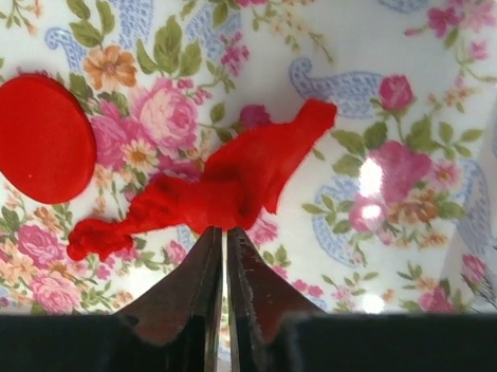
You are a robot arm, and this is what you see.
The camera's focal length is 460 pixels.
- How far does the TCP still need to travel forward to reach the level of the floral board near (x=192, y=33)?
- about 7.6 centimeters
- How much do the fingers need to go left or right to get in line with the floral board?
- 1.2 centimeters left
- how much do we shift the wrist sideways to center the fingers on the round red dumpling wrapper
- 8.8 centimeters left
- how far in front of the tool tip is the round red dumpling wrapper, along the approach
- about 7.4 centimeters
